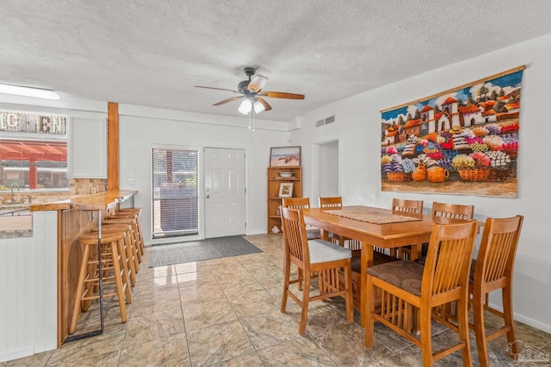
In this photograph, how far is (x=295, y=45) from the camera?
8.30ft

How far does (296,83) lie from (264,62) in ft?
2.70

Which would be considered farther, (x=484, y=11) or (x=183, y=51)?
(x=183, y=51)

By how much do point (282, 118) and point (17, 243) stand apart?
4697mm

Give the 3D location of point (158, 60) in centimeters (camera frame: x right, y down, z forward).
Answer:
(-130, -138, 284)

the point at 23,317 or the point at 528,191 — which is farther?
the point at 528,191

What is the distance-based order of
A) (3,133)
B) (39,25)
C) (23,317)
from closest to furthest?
(23,317) < (39,25) < (3,133)

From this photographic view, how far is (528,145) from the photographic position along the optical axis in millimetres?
2318

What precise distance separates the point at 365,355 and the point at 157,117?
483 cm

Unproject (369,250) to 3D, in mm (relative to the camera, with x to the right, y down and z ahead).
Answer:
(755, 540, 2060)

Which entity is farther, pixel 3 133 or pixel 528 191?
pixel 3 133

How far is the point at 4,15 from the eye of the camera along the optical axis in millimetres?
2017

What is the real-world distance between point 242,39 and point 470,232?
2385mm

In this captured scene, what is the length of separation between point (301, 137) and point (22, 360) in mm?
5011

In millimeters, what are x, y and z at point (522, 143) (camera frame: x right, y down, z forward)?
(2262, -367, 2353)

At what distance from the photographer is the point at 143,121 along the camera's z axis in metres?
4.76

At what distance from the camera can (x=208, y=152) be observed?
5.30 m

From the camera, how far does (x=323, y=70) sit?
3166 millimetres

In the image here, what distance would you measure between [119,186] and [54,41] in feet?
8.80

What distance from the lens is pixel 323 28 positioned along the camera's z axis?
7.37 feet

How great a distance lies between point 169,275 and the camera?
335 centimetres

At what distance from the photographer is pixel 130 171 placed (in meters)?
4.68

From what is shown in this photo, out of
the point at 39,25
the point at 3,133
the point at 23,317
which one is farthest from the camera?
the point at 3,133
